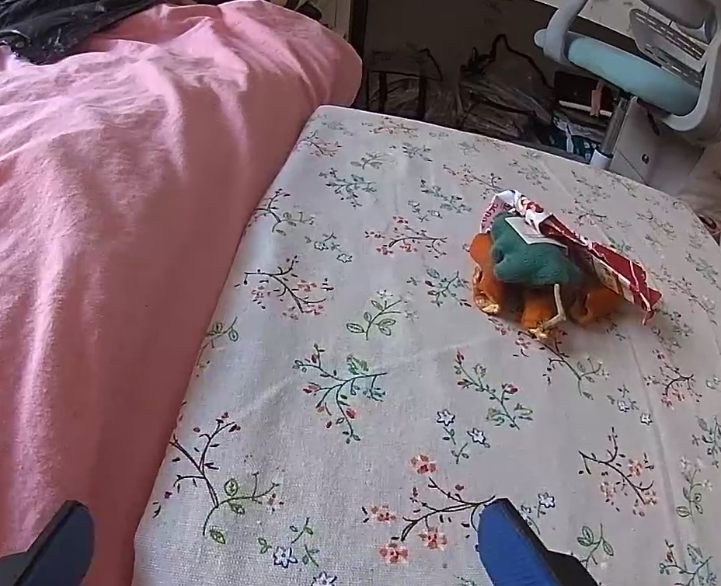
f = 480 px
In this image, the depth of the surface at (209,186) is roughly 12.1 inches.
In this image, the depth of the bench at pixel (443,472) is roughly 7.9 inches.
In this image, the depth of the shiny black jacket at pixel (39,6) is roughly 22.1 inches.
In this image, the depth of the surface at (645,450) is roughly 9.0 inches.
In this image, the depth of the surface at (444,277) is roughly 12.2 inches.
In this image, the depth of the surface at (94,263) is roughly 8.0 inches.
